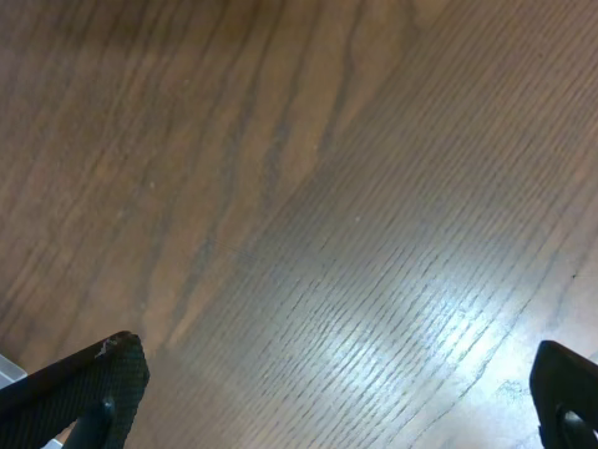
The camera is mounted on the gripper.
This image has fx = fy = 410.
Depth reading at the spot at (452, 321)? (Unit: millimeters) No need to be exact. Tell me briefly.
About 235 mm.
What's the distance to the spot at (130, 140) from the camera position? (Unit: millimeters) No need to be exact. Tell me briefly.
Depth: 212 mm.
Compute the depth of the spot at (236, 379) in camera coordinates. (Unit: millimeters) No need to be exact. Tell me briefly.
Somewhere near 247 mm.
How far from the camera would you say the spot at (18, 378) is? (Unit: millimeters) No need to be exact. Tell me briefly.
Looks like 245 mm.
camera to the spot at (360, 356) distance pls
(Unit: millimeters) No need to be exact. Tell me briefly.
Approximately 242 mm.
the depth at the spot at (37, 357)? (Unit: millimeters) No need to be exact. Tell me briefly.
Estimated at 245 mm.
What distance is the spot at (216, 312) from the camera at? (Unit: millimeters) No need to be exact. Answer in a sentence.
I'd say 236 mm.
